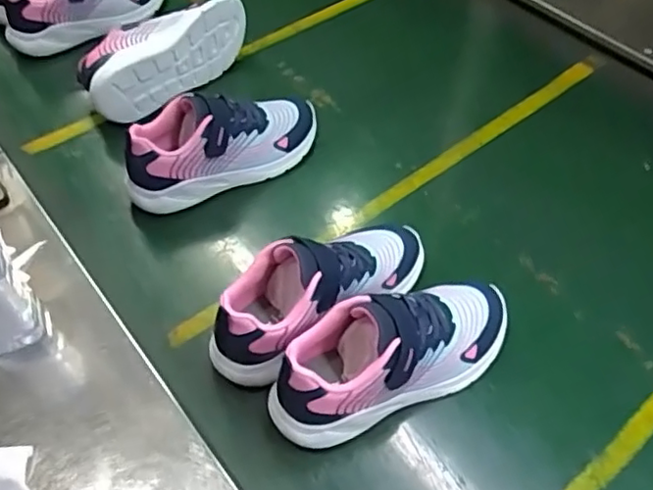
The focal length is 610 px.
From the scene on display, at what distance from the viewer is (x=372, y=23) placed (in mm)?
957

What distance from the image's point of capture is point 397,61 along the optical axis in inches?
36.31

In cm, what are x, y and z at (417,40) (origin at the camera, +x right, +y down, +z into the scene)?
(13.9, -31.4, 94.3)

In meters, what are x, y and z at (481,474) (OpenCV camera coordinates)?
(0.135, 0.200, 0.533)

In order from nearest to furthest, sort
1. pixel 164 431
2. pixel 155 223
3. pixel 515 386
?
1. pixel 164 431
2. pixel 515 386
3. pixel 155 223

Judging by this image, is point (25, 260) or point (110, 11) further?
point (110, 11)

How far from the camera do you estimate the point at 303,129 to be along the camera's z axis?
753 mm

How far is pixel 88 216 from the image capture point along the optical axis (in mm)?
704

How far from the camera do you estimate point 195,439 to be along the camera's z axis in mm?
522

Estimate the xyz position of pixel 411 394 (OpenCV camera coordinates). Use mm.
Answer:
(76, 133, 548)

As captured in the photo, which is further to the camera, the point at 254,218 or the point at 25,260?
the point at 254,218

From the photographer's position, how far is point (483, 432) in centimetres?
55.6

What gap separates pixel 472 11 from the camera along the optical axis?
3.162ft

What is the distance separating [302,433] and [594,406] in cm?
27.5

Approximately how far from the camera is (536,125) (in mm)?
820

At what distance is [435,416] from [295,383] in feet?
0.49

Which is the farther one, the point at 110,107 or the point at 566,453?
the point at 110,107

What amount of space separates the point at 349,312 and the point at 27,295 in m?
0.29

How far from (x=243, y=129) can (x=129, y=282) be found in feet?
0.69

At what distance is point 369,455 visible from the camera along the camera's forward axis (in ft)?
1.77

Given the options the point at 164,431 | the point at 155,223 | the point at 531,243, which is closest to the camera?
the point at 164,431

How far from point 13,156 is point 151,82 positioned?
0.618ft

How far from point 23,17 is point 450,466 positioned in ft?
2.49
